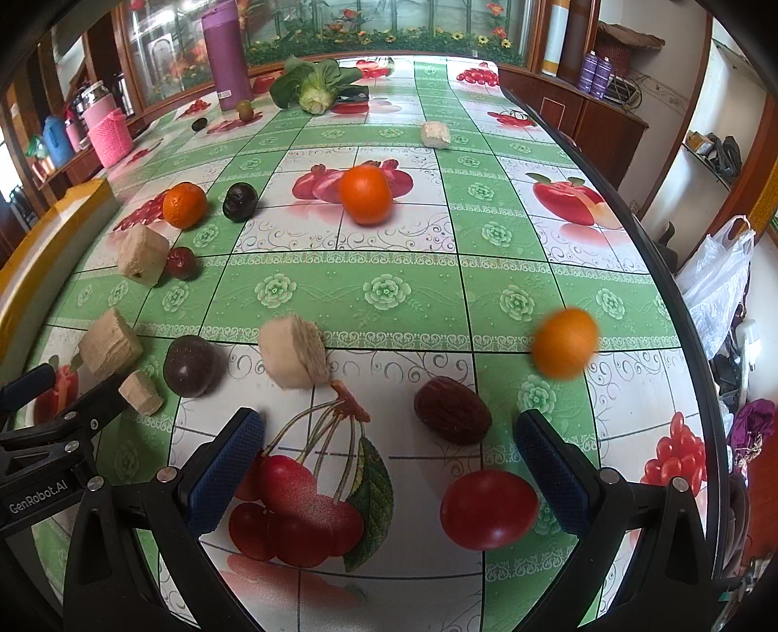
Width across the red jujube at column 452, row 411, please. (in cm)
About 2.0 cm.
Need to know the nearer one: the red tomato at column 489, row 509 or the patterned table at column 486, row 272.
The red tomato is the nearer one.
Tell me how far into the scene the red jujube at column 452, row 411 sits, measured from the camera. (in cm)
9.6 cm, roughly.
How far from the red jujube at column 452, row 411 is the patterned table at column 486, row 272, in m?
Roughly 0.085 m in a straight line.
